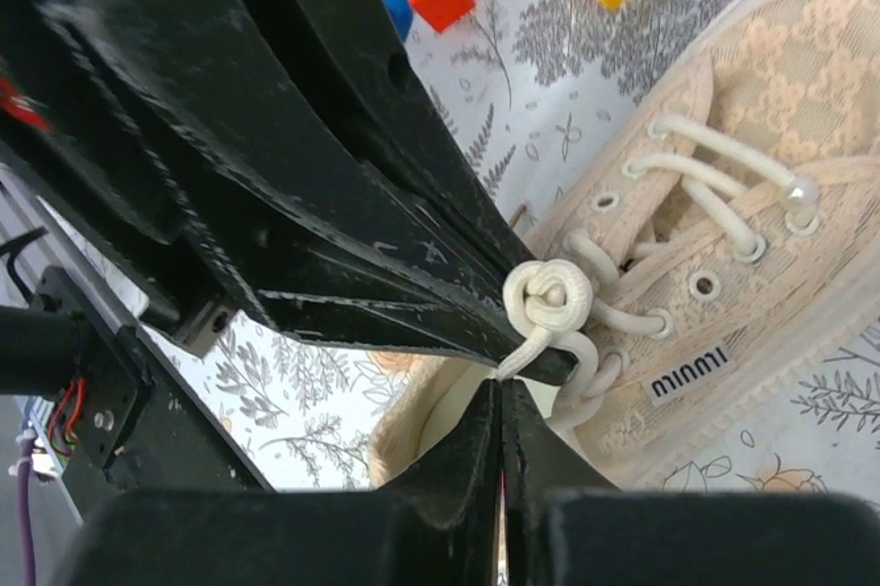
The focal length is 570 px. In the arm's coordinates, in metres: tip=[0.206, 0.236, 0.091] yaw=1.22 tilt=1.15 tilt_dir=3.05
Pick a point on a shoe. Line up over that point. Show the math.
Shoe: at (762, 211)
Going straight down, the gripper lands at: (618, 408)
Offset right in the image ≈ 0.064 m
Offset up in the image ≈ 0.047 m
Image right, in the arm's axes = (cos(yaw), sin(yaw)) = (cos(1.22), sin(1.22)) = (0.344, 0.939)
Image up, in the arm's axes = (-sin(yaw), cos(yaw)) = (-0.939, 0.344)
Move = offset right * image right + offset up * image up = 0.064 * (0.344, 0.939) + 0.047 * (-0.939, 0.344) = (-0.022, 0.076) m
Target = tip + move = (0.206, 0.236) + (-0.022, 0.076) = (0.184, 0.312) m
Distance to move = sqrt((-0.022)^2 + 0.076^2) = 0.079 m
Lined up already (within 0.02 m)? 0.079 >= 0.02, so no
